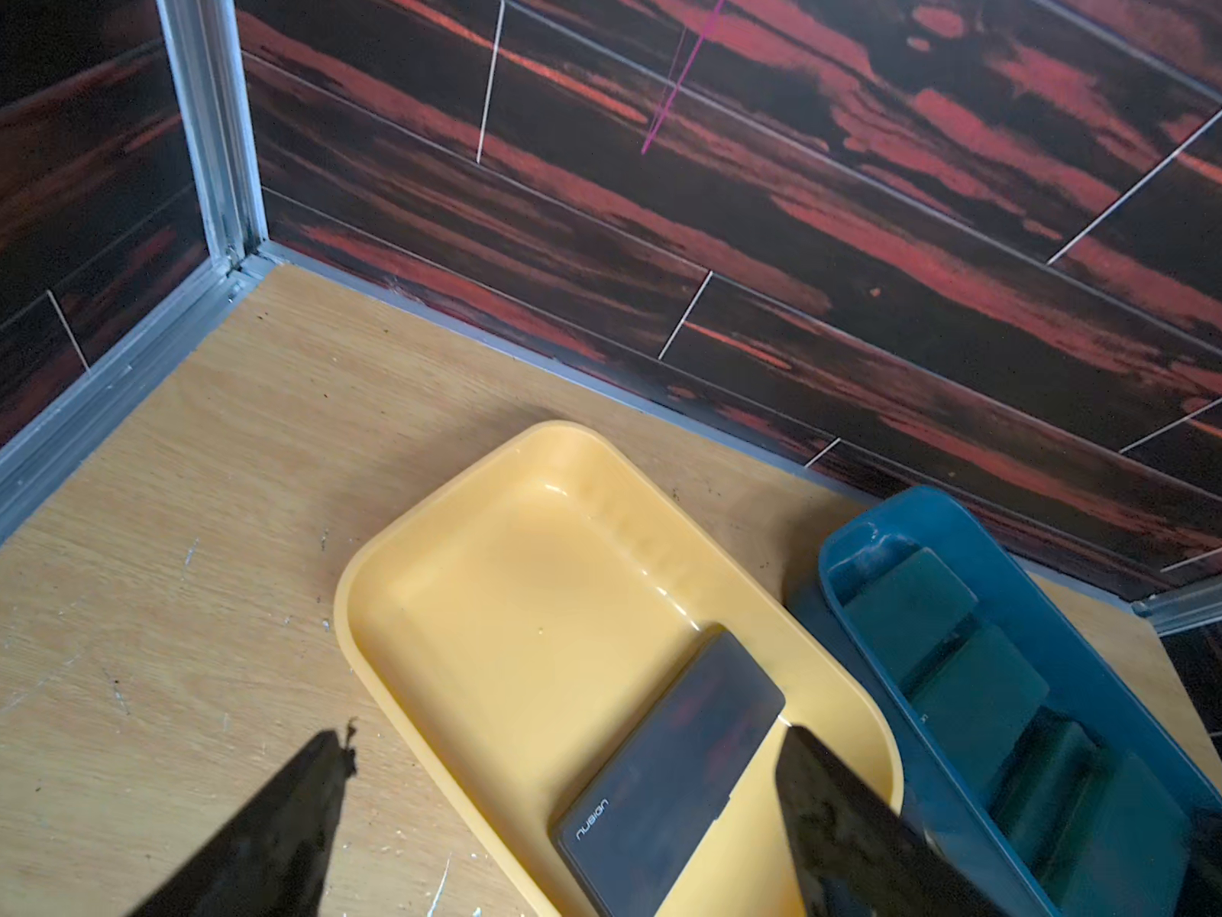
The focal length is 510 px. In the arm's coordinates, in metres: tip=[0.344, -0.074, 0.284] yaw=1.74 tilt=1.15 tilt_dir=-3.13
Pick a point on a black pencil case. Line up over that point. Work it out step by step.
Black pencil case: at (670, 779)
Where the gripper would land: (396, 844)
Gap right in the image ≈ 0.169 m
Gap up in the image ≈ 0.035 m
Image right, in the arm's axes = (cos(yaw), sin(yaw)) = (cos(1.74), sin(1.74)) = (-0.168, 0.986)
Image up, in the arm's axes = (-sin(yaw), cos(yaw)) = (-0.986, -0.168)
Move = gap right × image right + gap up × image up = 0.169 × (-0.168, 0.986) + 0.035 × (-0.986, -0.168) = (-0.063, 0.161) m
Target = tip + move = (0.344, -0.074) + (-0.063, 0.161) = (0.281, 0.087) m
Distance to move = √((-0.063)² + 0.161²) = 0.173 m
Lined up before the move (within 0.02 m)? 0.173 ≥ 0.02, so no
